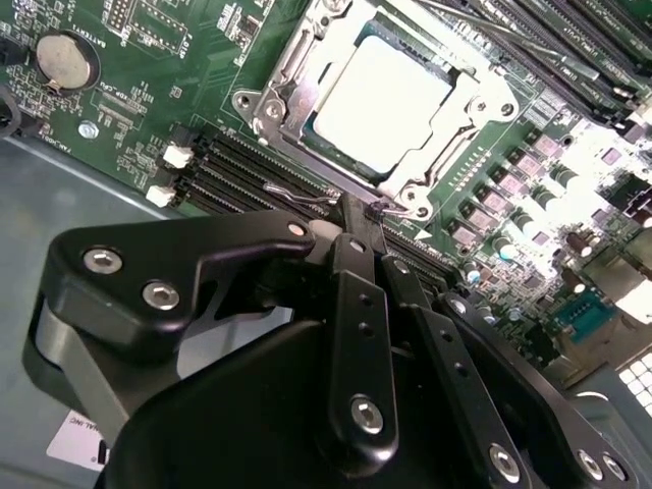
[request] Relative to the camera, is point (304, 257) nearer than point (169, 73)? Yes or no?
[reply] Yes.
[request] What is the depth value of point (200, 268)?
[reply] 81 mm.
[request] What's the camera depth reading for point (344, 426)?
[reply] 60 mm.
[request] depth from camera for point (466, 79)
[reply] 155 mm.
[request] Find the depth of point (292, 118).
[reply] 163 mm.
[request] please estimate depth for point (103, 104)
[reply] 168 mm.
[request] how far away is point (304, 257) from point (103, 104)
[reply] 123 mm.
